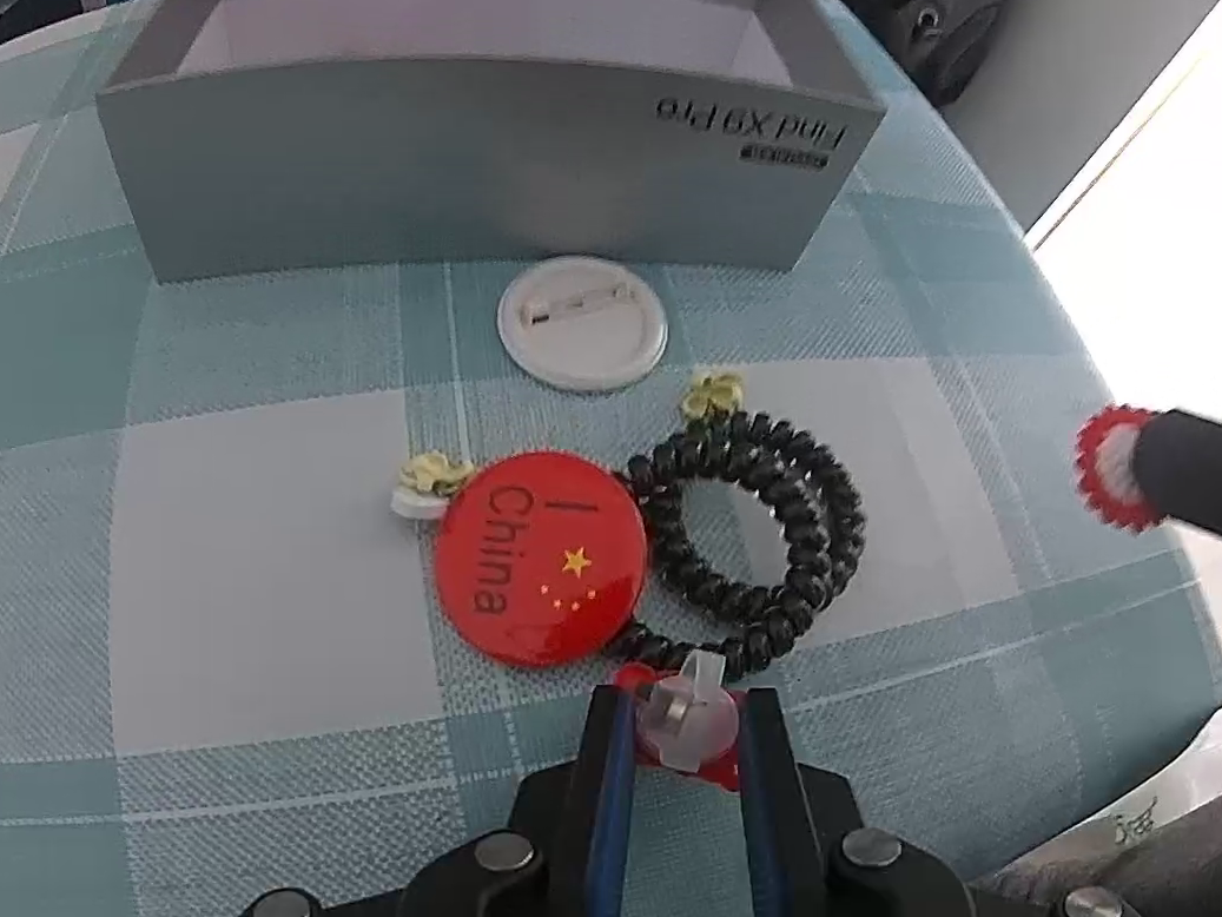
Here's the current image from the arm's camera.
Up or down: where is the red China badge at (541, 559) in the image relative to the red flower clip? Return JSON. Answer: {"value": "up"}
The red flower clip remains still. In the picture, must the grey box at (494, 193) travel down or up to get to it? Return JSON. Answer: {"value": "down"}
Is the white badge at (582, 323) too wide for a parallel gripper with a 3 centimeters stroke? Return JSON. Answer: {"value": true}
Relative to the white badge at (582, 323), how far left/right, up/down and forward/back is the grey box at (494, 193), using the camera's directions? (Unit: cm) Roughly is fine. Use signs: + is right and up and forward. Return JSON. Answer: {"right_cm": -2, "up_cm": 3, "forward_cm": -2}
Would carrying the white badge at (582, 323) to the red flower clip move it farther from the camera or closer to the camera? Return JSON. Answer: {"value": "closer"}
